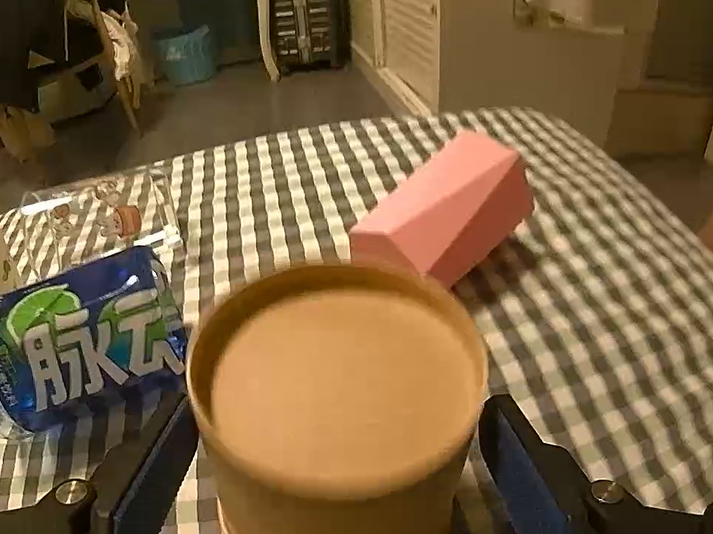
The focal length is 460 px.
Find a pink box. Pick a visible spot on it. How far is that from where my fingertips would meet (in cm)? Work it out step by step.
Where the fingertips would meet: at (336, 399), depth ≈ 13.1 cm
Pink box: at (449, 218), depth ≈ 21.2 cm
Forward = object depth − fingertip depth = 21.2 − 13.1 = 8.1 cm
Right of the fingertips ≈ 5.3 cm
Down from the fingertips ≈ -6.4 cm
Distance = √(forward² + right² + down²) = √(8.1² + 5.3² + (-6.4)²) = 11.6 cm
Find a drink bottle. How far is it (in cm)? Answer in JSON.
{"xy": [79, 344], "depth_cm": 16.6}
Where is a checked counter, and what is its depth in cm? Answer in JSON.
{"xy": [617, 337], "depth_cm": 20.5}
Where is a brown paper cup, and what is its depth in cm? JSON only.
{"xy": [340, 426], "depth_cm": 10.6}
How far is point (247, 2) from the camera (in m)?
2.036
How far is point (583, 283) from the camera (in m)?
0.235
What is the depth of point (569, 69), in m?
1.074
